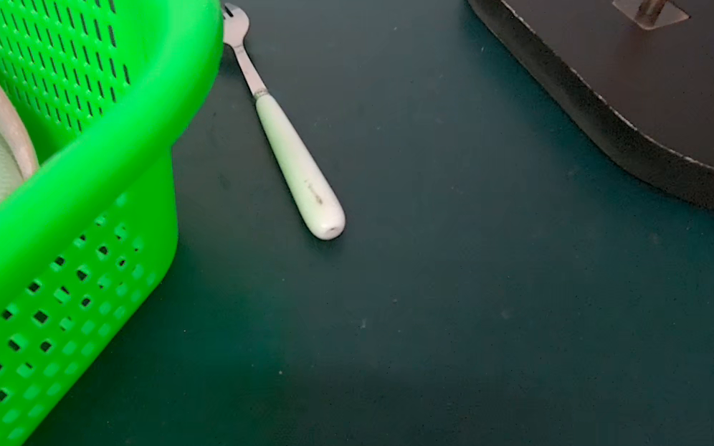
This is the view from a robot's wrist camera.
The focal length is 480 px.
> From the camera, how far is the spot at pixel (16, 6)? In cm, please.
around 19 centimetres
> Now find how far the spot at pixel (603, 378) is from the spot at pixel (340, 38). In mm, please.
around 217 millimetres
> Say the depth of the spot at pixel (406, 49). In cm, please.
around 30 centimetres
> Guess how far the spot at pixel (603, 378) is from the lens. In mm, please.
around 183 millimetres
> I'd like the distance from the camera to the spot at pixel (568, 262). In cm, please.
around 21 centimetres
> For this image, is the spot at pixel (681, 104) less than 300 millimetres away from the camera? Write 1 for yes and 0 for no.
1
